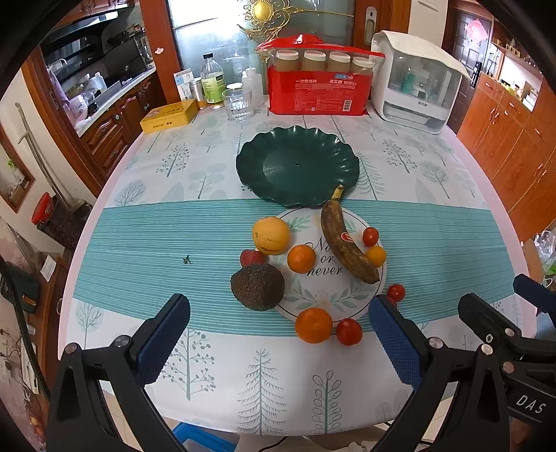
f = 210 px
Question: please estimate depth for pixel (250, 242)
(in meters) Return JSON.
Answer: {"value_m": 0.330}

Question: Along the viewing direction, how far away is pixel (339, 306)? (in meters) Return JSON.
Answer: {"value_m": 0.273}

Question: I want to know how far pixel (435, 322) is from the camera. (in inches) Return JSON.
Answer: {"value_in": 9.6}

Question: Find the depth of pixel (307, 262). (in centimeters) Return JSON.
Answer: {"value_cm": 27.9}

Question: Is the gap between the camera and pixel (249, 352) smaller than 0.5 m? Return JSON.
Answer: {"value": true}

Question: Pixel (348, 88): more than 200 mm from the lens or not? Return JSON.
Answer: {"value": true}

